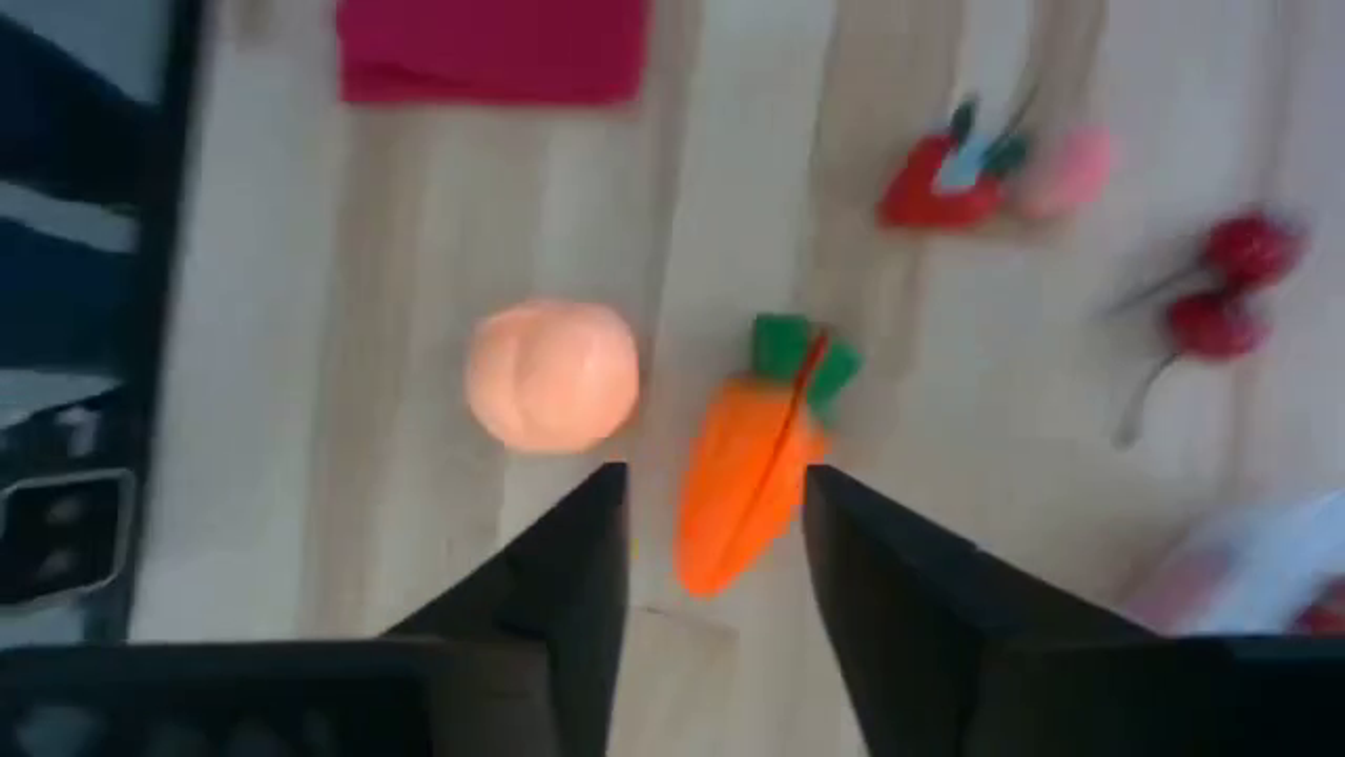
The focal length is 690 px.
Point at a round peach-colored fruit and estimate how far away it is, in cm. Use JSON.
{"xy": [553, 360], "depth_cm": 22.7}
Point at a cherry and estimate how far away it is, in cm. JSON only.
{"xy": [1215, 326], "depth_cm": 22.0}
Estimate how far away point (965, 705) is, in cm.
6.2
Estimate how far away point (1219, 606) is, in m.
0.216
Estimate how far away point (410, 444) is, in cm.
26.7
